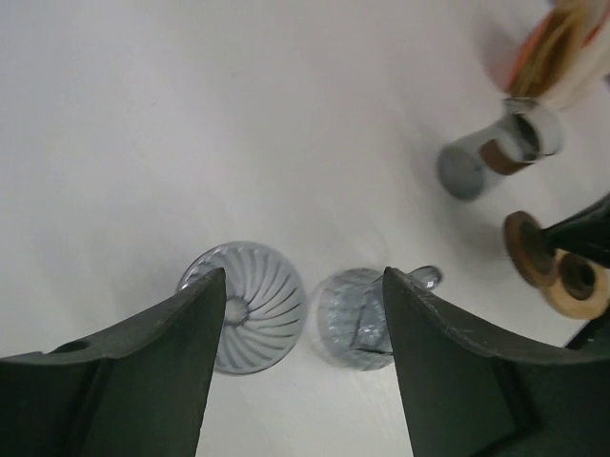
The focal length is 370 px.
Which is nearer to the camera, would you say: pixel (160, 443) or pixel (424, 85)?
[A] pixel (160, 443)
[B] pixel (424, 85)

A

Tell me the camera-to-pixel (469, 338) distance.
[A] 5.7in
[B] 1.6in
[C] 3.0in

C

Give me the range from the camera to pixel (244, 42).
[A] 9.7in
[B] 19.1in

B

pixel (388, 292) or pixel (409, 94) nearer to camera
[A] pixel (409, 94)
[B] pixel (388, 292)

B

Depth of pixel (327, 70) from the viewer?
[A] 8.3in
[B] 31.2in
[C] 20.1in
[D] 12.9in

C

